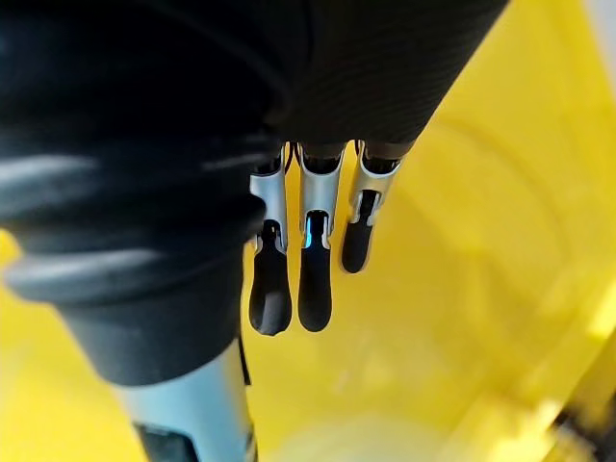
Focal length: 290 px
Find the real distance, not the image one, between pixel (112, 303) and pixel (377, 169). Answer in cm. 9.9 centimetres
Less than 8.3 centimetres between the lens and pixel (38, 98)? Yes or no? yes
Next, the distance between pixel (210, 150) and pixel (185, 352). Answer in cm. 3.9 centimetres
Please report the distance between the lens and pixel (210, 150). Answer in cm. 4.8 centimetres
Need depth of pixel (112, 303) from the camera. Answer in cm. 5.0 centimetres
